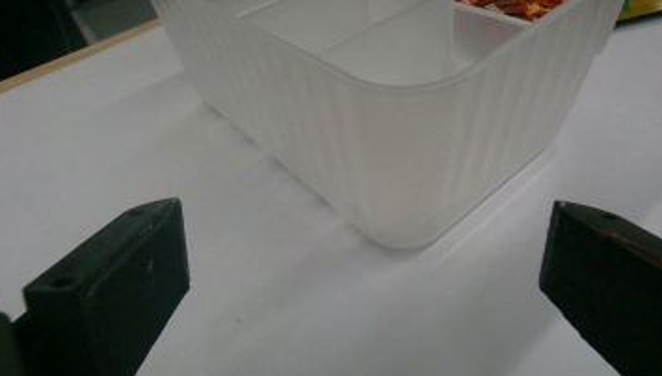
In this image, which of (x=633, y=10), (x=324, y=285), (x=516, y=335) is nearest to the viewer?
(x=516, y=335)

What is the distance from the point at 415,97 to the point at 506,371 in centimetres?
10.4

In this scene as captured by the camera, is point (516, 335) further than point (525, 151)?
No

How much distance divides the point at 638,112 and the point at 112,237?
27.7 cm

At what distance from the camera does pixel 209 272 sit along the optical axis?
0.622 ft

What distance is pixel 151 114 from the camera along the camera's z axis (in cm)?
29.2

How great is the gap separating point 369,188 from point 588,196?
117 millimetres

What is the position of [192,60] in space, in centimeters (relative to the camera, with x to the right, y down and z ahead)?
(-8.5, -7.8, 24.7)

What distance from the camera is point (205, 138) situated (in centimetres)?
26.4

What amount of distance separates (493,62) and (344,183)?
2.91 inches

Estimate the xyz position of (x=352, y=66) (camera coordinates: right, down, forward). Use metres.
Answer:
(0.011, -0.064, 0.212)

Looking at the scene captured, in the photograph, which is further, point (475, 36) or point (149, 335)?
point (475, 36)

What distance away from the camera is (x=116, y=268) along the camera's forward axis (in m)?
0.066

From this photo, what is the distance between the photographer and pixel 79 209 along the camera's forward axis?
0.756 ft

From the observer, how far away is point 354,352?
0.156 metres

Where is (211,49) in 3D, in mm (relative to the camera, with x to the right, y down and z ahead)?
(-62, -72, 209)

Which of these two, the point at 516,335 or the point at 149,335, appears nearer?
the point at 149,335

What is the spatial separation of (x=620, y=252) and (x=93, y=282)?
3.58 inches

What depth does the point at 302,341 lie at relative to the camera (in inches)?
6.34

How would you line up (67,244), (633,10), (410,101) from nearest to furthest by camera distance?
(410,101), (67,244), (633,10)

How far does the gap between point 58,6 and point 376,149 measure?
5.371 feet

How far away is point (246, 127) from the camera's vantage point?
0.242 m

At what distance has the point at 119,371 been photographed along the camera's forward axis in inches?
2.64
